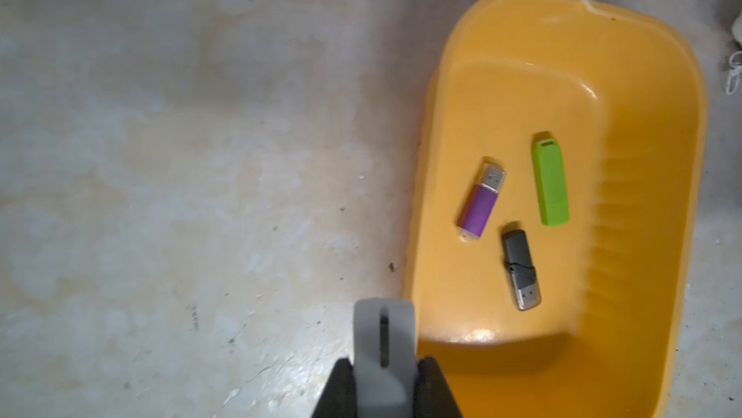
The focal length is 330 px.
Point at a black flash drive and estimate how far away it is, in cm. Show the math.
Position in the image: (521, 270)
Endpoints: (510, 231), (530, 308)
Apparent span = √((530 - 510)² + (308 - 231)²) = 80 px
Real span ≈ 5.6 cm
Depth = focal length × real span / apparent span = 330 × 5.6 / 80 = 23.1 cm
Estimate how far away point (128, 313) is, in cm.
20.5
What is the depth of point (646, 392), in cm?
20.1
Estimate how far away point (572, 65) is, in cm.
23.9
